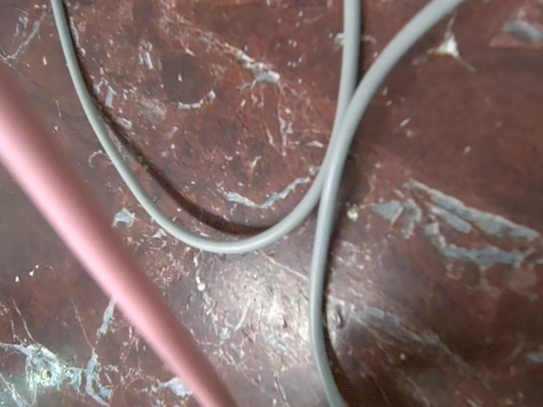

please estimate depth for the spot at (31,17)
~173 mm.
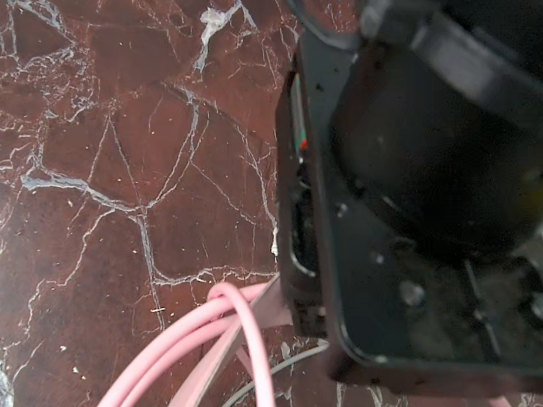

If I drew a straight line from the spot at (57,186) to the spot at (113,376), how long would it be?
~127 mm.
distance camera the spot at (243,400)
~267 mm.
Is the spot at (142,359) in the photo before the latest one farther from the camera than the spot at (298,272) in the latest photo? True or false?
True.
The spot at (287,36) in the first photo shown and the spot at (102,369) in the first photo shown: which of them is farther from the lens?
The spot at (102,369) in the first photo shown.
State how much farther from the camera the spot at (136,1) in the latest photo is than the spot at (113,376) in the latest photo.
~101 mm.
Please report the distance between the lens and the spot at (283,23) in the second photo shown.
~393 mm.
